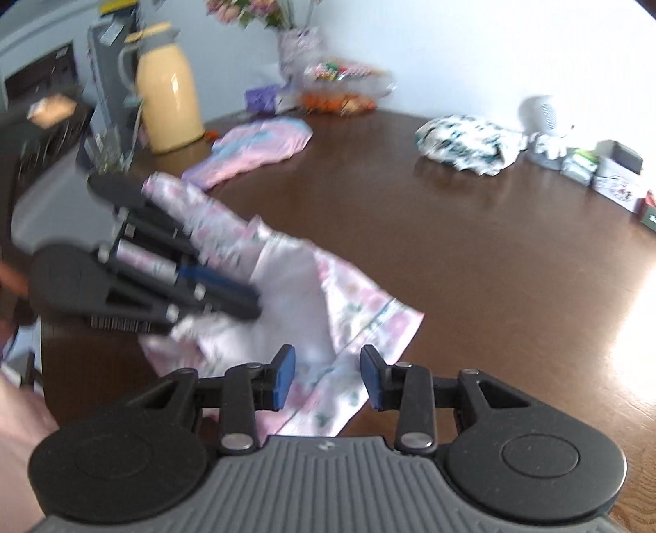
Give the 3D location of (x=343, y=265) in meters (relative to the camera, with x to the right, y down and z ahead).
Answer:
(0.010, -0.007, 0.198)

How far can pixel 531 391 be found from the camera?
0.514ft

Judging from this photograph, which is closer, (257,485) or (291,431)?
(257,485)

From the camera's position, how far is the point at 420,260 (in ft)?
0.84

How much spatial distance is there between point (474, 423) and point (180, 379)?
8.2 cm

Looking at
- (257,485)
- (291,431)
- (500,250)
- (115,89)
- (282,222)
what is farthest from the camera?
(115,89)

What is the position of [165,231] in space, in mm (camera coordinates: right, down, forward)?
(-111, -31, 187)

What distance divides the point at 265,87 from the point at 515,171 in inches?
26.28

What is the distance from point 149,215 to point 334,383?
0.17 m

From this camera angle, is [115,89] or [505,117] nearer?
[505,117]

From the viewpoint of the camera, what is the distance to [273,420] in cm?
15.1

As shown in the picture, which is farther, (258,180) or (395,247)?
(258,180)

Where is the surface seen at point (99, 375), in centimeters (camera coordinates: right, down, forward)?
(-18.4, 7.8, 18.5)

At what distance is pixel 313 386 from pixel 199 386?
0.281 feet

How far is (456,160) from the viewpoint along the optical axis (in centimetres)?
38.9

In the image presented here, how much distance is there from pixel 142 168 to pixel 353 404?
64.8cm

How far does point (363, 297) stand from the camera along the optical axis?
18.5 centimetres

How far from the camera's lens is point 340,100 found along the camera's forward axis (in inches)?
25.19

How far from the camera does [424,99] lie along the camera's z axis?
0.61 meters

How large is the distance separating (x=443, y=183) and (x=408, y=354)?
0.864 feet

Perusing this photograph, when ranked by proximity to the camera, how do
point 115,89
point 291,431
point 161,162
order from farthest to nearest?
point 115,89 > point 161,162 > point 291,431

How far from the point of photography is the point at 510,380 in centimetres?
16.6

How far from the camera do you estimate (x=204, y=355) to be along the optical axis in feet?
0.56
